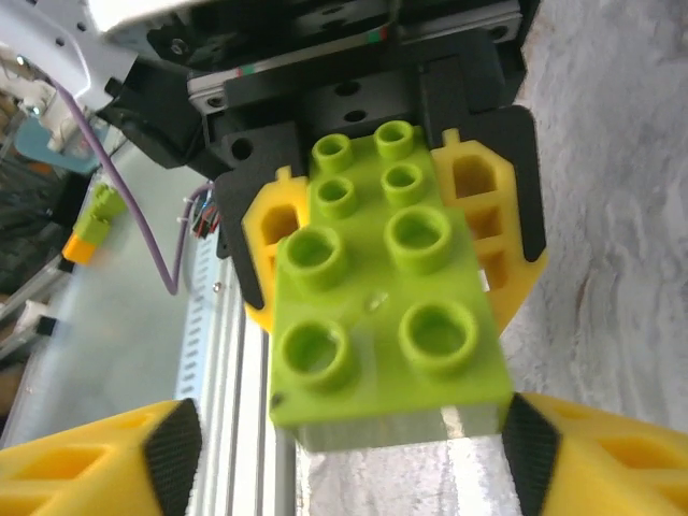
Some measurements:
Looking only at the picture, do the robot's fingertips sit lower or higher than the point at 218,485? higher
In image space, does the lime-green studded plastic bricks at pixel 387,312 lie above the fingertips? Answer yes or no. yes
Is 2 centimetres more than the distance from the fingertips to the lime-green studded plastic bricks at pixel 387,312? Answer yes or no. no
